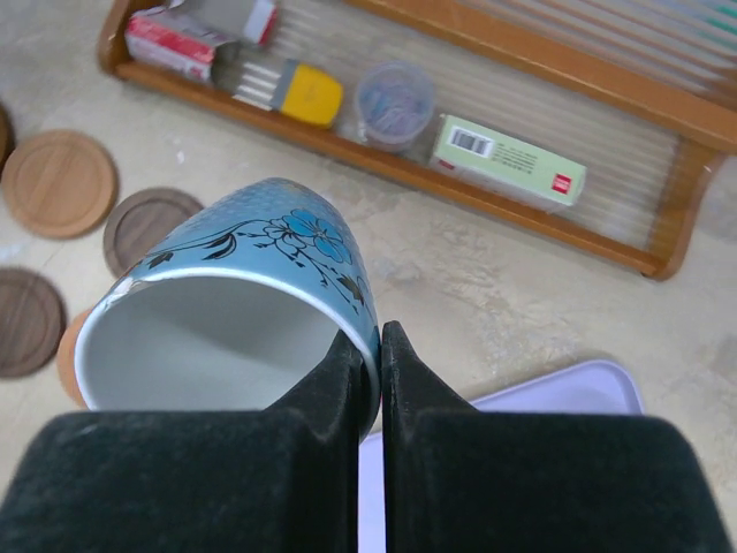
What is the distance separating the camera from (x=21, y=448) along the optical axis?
14.19 inches

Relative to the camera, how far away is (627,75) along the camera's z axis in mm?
240

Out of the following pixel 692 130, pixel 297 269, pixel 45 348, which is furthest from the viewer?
pixel 45 348

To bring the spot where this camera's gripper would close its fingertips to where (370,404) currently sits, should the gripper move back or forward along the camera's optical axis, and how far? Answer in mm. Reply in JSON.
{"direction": "back", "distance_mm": 31}

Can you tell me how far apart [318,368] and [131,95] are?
383mm

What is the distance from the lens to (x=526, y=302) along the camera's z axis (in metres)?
0.39

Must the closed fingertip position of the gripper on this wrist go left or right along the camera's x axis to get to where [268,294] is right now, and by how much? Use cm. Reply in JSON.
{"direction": "left", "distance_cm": 4.1}

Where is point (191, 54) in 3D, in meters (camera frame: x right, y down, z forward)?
(-0.142, -0.175, 0.344)

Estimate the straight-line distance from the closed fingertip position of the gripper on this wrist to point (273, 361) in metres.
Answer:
0.05

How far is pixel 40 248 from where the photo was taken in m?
0.37

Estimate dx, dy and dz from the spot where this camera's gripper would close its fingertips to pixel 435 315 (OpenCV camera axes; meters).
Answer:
(0.052, 0.012, 0.237)

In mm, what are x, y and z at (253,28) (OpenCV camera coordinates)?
(-99, -206, 363)

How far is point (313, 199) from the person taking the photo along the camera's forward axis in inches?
6.57

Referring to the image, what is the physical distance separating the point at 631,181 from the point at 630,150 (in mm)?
28

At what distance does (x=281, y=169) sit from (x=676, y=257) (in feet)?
1.09

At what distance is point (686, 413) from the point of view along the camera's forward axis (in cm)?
39.4

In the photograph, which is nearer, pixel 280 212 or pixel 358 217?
pixel 280 212

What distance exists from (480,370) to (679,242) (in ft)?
0.62

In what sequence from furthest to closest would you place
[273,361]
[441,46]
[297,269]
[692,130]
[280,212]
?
[441,46] > [692,130] > [273,361] > [280,212] > [297,269]

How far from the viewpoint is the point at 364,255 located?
385 mm

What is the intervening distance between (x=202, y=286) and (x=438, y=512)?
14.7 centimetres

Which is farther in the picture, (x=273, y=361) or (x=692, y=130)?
(x=692, y=130)

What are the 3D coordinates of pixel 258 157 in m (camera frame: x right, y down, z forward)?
(-0.100, -0.107, 0.384)

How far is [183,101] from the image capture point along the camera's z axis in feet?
1.25

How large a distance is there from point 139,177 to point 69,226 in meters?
0.07

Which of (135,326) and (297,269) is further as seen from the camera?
(135,326)

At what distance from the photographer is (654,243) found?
1.274 ft
